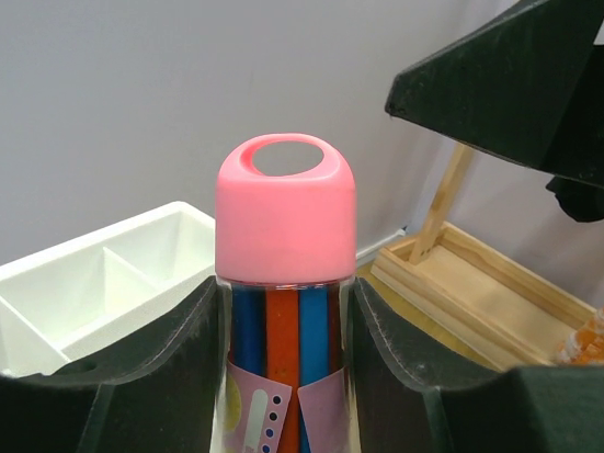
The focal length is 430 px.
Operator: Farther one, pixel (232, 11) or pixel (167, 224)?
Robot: pixel (232, 11)
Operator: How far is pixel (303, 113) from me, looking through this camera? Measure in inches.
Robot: 20.1 inches
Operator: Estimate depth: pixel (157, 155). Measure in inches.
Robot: 15.4 inches
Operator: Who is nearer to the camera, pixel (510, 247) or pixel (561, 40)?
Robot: pixel (561, 40)
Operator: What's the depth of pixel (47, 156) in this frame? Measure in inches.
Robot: 12.6 inches
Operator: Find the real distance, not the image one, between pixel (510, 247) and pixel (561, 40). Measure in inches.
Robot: 30.0 inches
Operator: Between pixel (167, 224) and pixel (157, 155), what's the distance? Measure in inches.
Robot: 4.5 inches
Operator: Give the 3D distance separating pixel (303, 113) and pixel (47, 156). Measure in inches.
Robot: 11.1 inches
